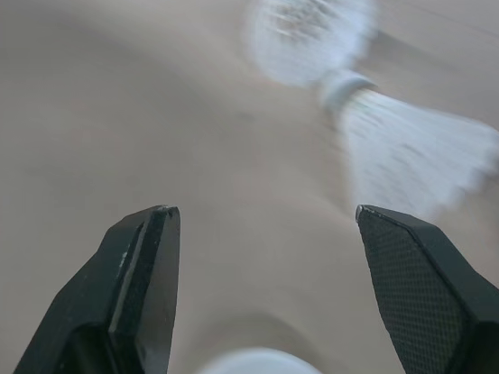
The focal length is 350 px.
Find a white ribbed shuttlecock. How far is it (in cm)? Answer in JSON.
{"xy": [310, 27], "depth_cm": 22.6}
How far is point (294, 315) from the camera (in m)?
0.127
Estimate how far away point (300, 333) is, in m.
0.125
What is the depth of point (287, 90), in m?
0.200
